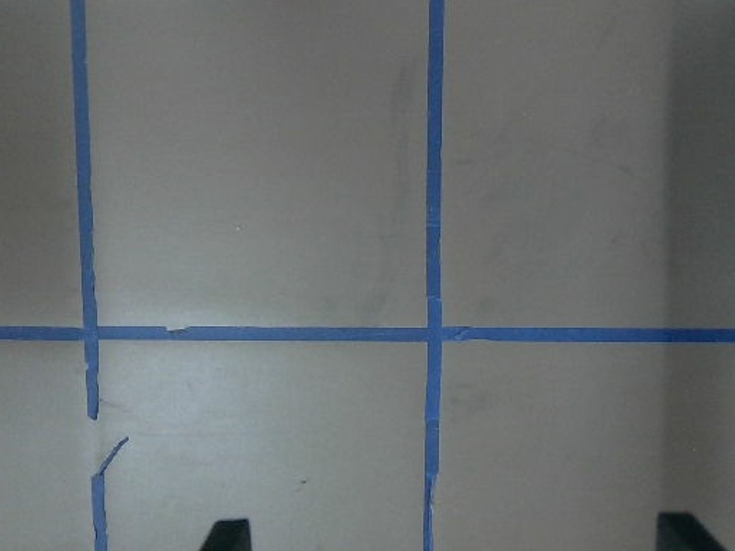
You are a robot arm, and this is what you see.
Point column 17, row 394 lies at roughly 498 millimetres from the camera.
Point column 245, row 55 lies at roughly 461 millimetres from the camera.
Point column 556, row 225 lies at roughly 457 millimetres from the camera.
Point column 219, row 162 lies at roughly 470 millimetres from the camera.
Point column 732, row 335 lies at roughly 456 millimetres from the camera.
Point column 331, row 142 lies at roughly 463 millimetres from the camera.
